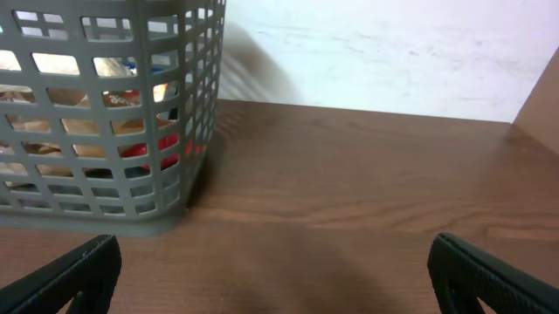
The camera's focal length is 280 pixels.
Not the pixel distance, the real one: how far is the spot at (287, 132) from the pale wall @ (375, 51)? (Unit: mm) Roughly is fine. Answer: 243
the camera and the pale wall @ (375, 51) more than 1000 mm apart? Answer: no
How far away does the spot at (271, 114) sit from the point where this was shot? (Unit: mm) Roughly is fine. Answer: 573
Which of the spot at (547, 204) and the spot at (278, 91) is the camera farther from? Answer: spot at (278, 91)
Is the spot at (287, 132) located more distant from the camera compared to the spot at (340, 96)? Answer: no
